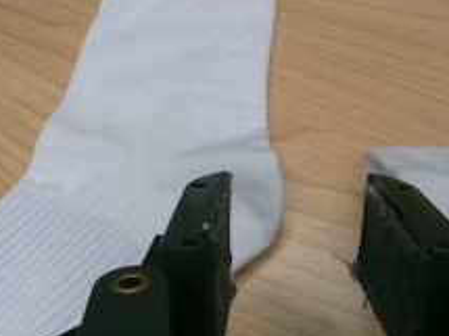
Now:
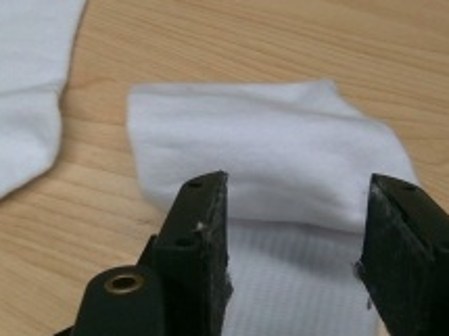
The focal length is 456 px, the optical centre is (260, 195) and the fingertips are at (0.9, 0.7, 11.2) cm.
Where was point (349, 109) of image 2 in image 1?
out of view
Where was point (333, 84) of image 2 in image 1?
out of view
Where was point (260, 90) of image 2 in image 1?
out of view
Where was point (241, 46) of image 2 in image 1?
out of view
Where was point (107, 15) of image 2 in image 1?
[299, 49]
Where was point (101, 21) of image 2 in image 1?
[294, 57]
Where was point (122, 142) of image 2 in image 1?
[344, 214]
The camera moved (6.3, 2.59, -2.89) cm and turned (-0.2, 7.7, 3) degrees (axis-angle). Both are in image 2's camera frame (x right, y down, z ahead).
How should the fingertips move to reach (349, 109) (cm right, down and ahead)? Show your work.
Match in image 1: out of view, so can't triangulate
Depth ≈ 16.4 cm
Right of the camera = (x − centre x) × depth / focal length = (349 − 260) × 16.4 / 456 = 3.2 cm
Down from the camera = (y − centre y) × depth / focal length = (109 − 195) × 16.4 / 456 = -3.1 cm
From the fingertips = (right, down, depth) − fingertips = (3.2, -3.1, 16.4) − (0.9, 0.7, 11.2) = (2.3, -3.8, 5.2) cm
Between the fingers? no
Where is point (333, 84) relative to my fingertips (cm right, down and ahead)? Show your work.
Match in image 1: out of view, so can't triangulate
Depth ≈ 18.2 cm
Right of the camera = (x − centre x) × depth / focal length = (333 − 260) × 18.2 / 456 = 2.9 cm
Down from the camera = (y − centre y) × depth / focal length = (84 − 195) × 18.2 / 456 = -4.4 cm
From the fingertips = (right, down, depth) − fingertips = (2.9, -4.4, 18.2) − (0.9, 0.7, 11.2) = (2.0, -5.1, 7.0) cm
Between the fingers? no
